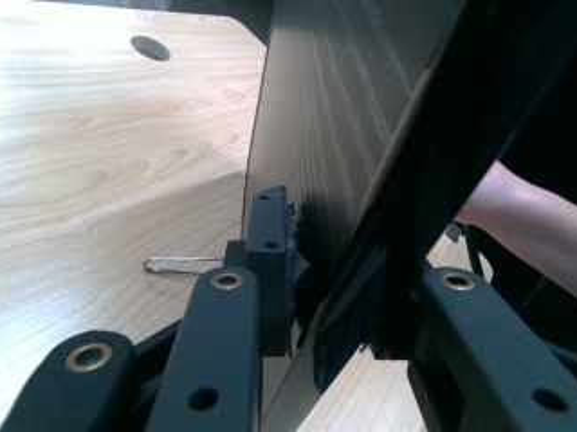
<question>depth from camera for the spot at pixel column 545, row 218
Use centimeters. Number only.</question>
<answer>34.6</answer>
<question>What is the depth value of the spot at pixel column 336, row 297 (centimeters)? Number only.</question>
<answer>7.9</answer>
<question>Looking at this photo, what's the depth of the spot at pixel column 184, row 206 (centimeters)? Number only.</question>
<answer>34.4</answer>
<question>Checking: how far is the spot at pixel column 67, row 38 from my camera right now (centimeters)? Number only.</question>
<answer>40.5</answer>
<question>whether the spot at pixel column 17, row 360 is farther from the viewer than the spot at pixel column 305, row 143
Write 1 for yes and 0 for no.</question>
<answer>1</answer>
